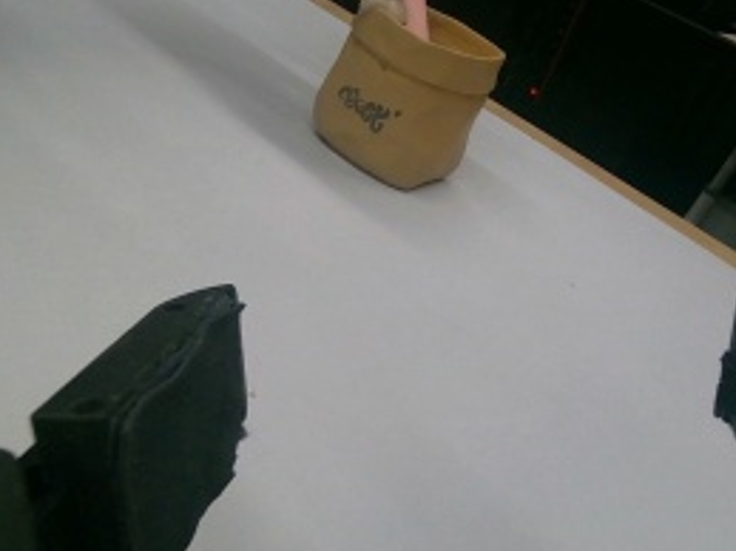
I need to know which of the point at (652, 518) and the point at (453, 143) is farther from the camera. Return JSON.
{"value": "point at (453, 143)"}
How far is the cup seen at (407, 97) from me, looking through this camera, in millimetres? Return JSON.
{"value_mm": 300}
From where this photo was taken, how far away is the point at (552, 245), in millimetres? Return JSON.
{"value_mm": 333}
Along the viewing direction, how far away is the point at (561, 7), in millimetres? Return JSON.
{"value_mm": 1776}
